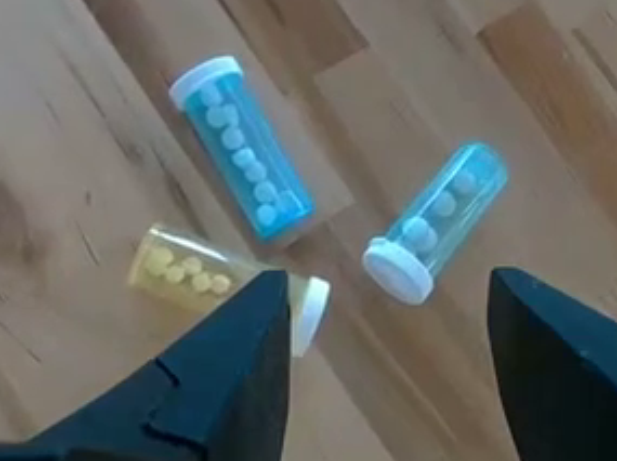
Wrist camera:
In the camera's view, should the gripper head left or right to get from the white cap near column 399, row 273 to the white-capped light blue bottle near column 213, row 96?
left
To push the white cap near column 399, row 273 toward the white-capped light blue bottle near column 213, row 96, which side of the white cap near column 399, row 273 does my hand go on, left or right, from the camera's view?
right
Scanning the photo bottom row first and moving up, which gets encountered earlier, the white cap near column 399, row 273 or the white-capped light blue bottle near column 213, row 96?
the white cap
